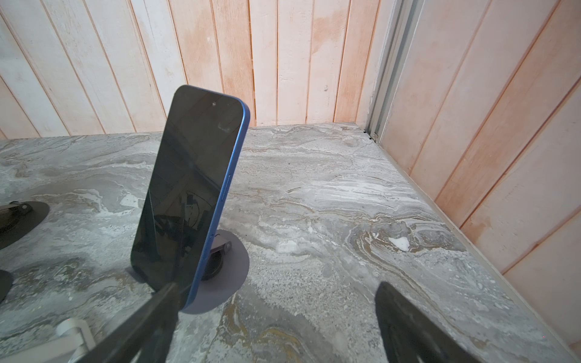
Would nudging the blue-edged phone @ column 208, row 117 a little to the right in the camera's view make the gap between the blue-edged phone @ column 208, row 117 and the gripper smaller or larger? Smaller
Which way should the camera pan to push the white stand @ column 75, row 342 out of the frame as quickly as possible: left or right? Right
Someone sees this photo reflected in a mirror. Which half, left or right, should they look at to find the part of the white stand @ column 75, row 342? Right
